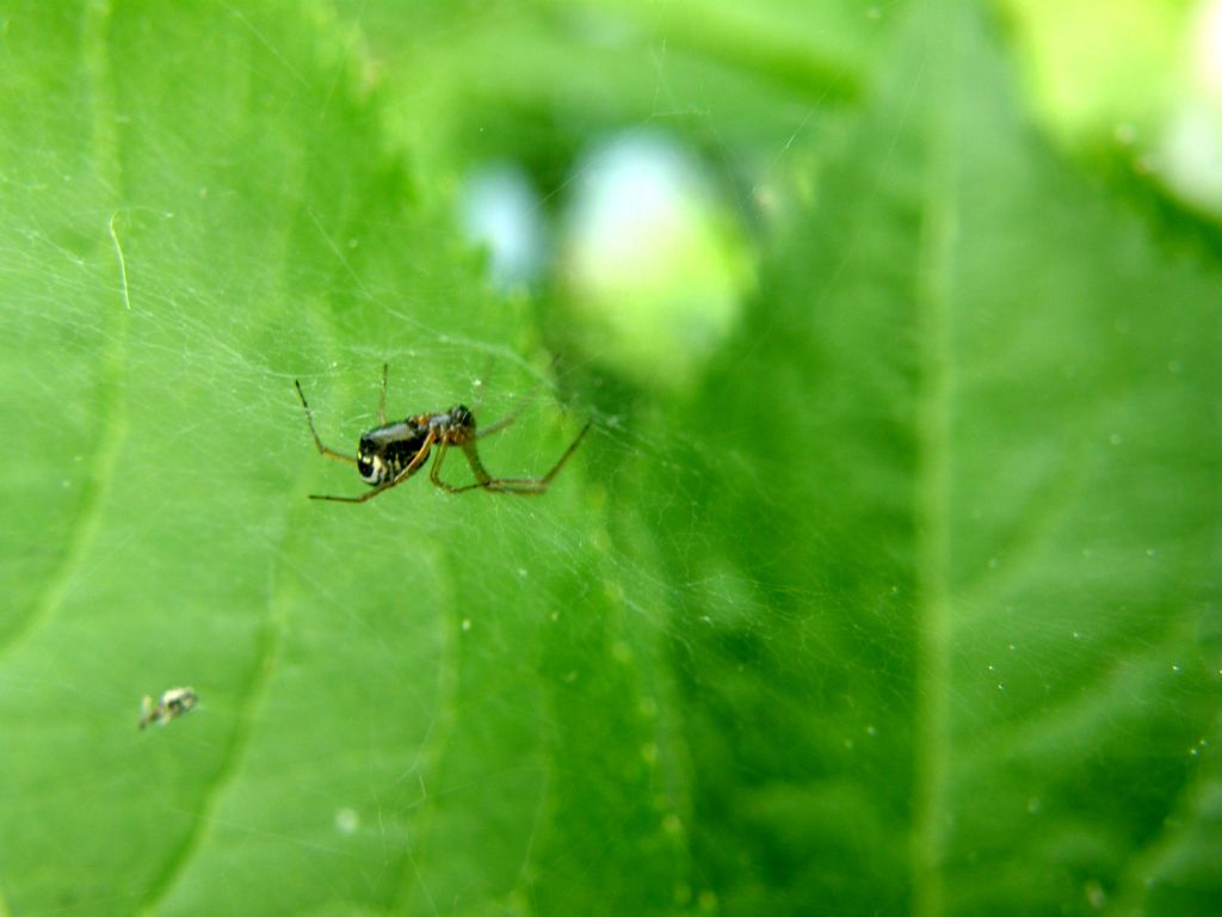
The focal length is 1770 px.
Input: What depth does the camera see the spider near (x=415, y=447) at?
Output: Estimated at 79 millimeters.
